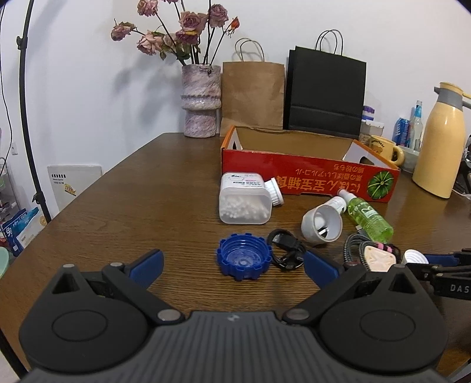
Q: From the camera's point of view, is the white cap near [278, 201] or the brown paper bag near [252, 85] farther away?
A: brown paper bag
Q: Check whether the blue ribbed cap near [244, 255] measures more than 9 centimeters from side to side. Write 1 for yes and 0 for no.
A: 0
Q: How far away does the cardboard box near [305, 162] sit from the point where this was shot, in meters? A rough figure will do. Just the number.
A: 0.33
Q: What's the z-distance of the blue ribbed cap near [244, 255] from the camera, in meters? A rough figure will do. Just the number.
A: 0.21
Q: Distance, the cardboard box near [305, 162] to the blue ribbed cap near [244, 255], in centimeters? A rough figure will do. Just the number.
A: 19
